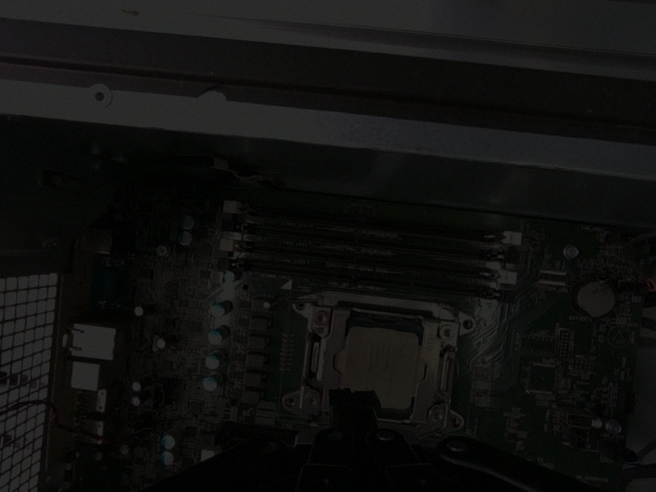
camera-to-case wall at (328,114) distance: 8 cm
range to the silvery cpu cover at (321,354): 22 cm
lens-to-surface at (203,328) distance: 23 cm
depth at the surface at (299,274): 23 cm
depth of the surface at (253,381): 22 cm
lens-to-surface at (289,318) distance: 23 cm
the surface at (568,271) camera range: 22 cm
